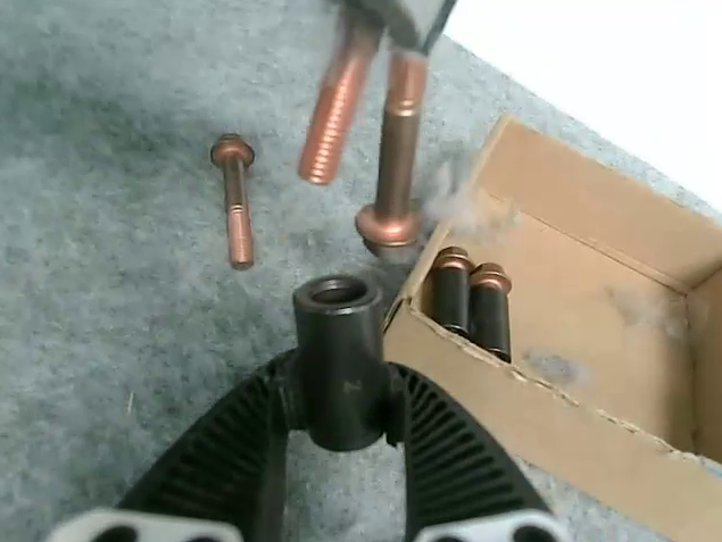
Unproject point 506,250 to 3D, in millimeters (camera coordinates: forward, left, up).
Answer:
(282, -81, 11)

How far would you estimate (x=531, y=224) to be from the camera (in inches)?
11.93

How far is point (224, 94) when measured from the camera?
304 millimetres

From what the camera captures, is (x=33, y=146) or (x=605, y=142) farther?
(x=605, y=142)

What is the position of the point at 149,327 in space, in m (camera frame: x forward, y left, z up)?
(0.195, 0.079, -0.021)

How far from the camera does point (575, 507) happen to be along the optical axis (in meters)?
0.20

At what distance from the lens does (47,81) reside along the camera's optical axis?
0.27 meters

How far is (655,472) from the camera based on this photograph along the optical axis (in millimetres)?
173

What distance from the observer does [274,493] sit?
9.2cm

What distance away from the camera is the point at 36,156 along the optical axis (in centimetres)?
23.2

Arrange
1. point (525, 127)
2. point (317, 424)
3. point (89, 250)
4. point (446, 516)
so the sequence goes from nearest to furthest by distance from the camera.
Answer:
point (446, 516), point (317, 424), point (89, 250), point (525, 127)

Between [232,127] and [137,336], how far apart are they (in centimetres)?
14.0

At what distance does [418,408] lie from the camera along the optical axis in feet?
0.34

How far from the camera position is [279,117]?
0.30 meters

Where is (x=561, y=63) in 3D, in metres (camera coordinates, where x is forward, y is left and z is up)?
(0.410, -0.161, 0.167)

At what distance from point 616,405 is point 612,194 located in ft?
0.38

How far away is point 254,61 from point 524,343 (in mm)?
244

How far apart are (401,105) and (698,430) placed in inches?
8.72

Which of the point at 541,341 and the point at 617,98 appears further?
the point at 617,98

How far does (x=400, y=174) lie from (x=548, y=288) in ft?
0.59

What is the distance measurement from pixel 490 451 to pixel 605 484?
13.2 cm

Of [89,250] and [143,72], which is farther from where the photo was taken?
[143,72]

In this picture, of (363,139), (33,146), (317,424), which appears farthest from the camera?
(363,139)
